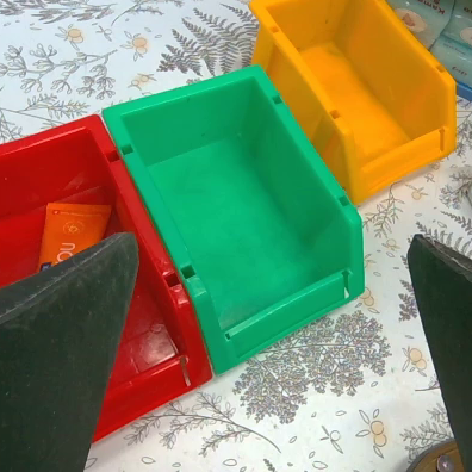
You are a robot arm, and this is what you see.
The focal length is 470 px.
Input: Which way is the orange packet at (74, 227), left or right of the gripper jaws? Tell me briefly.
Output: Left, I think.
Input: Is the yellow bin at (367, 93) on the gripper's right or left side? Tell me briefly.
Output: It's right for the yellow bin at (367, 93).
Input: Give the along-axis distance from the fingertip plane to the orange packet at (74, 227). Tell me briefly.
Output: Still 11.0 cm.
